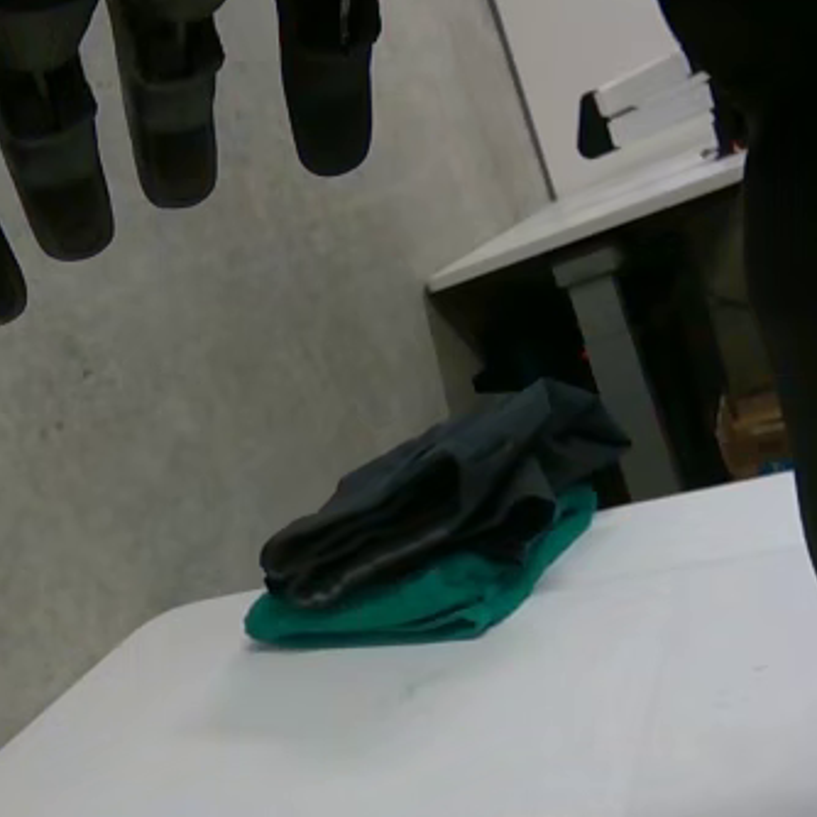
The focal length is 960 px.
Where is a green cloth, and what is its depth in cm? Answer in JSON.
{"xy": [463, 593], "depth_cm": 62.2}
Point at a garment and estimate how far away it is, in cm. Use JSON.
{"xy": [480, 483], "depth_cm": 61.3}
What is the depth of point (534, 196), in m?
2.504
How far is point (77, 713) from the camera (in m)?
0.798
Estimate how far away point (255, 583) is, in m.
1.142
